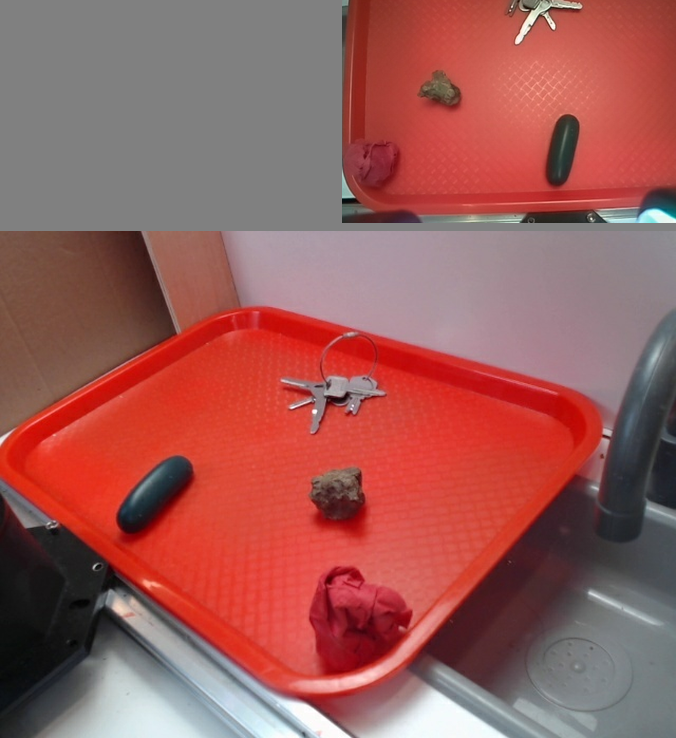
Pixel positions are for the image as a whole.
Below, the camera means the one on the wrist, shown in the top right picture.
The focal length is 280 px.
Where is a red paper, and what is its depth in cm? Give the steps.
Location: (371, 163)
Edge pixels: (344, 163), (394, 165)
Apparent size = sqrt((394 - 344)**2 + (165 - 163)**2) = 50 px
Real size ~ 4.5 cm
Distance = focal length * real size / apparent size = 280 * 4.5 / 50 = 25.2 cm
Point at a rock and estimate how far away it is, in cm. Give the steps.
Location: (440, 88)
Edge pixels: (425, 81), (461, 94)
Apparent size = sqrt((461 - 425)**2 + (94 - 81)**2) = 38 px
Real size ~ 3.5 cm
Distance = focal length * real size / apparent size = 280 * 3.5 / 38 = 25.8 cm
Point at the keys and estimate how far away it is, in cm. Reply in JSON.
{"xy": [532, 2], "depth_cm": 29.9}
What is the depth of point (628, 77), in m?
0.297
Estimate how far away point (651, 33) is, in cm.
30.2
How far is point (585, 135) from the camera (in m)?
0.292
